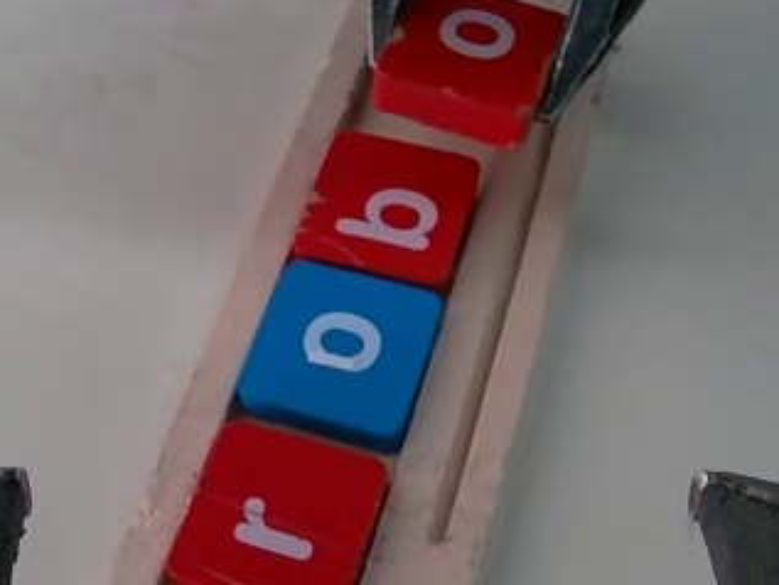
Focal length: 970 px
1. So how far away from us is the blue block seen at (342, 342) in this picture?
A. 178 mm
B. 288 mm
A
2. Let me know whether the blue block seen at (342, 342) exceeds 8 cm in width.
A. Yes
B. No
B
